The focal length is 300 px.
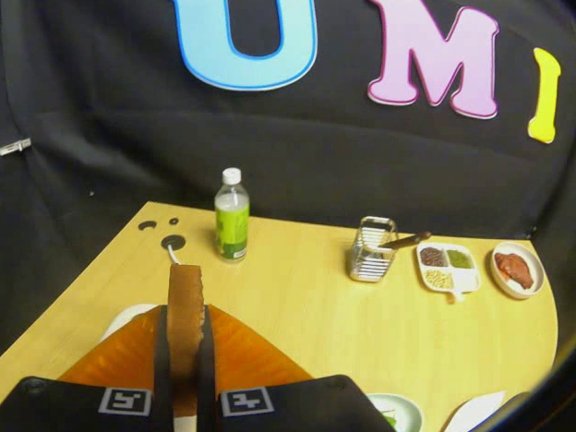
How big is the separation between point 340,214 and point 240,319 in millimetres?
412

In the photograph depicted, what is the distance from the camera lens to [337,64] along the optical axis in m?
0.547

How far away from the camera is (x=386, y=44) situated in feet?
1.675

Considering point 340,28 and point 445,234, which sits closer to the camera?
point 340,28

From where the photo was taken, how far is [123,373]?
7.7 cm

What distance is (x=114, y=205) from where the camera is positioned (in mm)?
802

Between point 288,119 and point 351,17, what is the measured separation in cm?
29.9

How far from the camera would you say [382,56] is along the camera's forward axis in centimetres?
52.8

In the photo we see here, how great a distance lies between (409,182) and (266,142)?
368 millimetres

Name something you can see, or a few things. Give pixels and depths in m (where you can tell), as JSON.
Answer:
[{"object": "small plate", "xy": [518, 270]}, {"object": "green-labelled bottle", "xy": [231, 217], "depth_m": 0.540}, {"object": "orange toaster", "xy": [239, 354], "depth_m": 0.102}, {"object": "divided dish", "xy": [448, 268]}, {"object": "wire holder", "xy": [372, 249]}]

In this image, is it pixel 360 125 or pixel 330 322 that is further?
pixel 360 125

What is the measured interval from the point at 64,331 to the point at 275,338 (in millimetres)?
356

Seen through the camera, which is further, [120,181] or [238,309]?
[120,181]

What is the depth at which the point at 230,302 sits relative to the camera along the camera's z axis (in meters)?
0.511

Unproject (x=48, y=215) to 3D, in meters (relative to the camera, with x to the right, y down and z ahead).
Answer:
(-0.702, 0.013, 0.696)

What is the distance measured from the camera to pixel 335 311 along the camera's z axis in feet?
1.692

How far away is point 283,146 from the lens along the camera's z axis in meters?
0.669

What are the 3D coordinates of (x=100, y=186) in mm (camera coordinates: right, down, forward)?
(-540, -96, 753)
